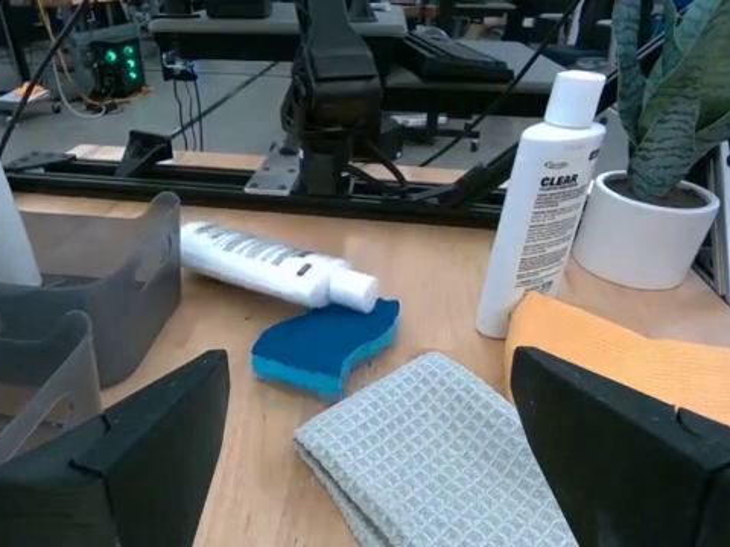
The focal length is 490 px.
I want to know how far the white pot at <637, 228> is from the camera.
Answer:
42.0 cm
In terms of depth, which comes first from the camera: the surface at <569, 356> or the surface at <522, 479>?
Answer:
the surface at <522, 479>
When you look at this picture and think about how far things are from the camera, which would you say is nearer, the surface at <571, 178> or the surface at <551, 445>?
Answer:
the surface at <551, 445>
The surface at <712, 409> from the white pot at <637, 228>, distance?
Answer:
17.5 cm
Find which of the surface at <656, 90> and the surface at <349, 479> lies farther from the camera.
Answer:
the surface at <656, 90>
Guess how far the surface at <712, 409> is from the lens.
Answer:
28.9 cm
